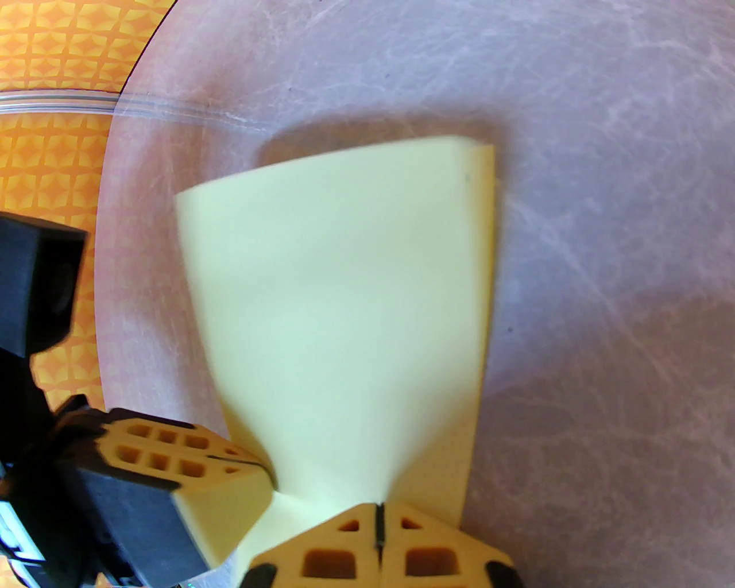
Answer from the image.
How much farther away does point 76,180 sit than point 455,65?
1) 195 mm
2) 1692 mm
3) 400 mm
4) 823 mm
3)
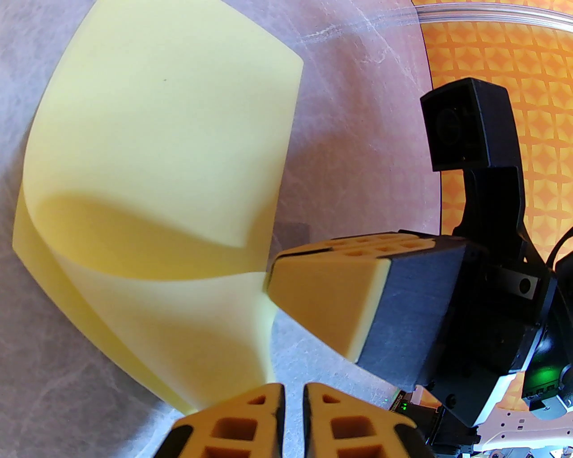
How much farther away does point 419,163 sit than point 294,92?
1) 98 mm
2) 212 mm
2)
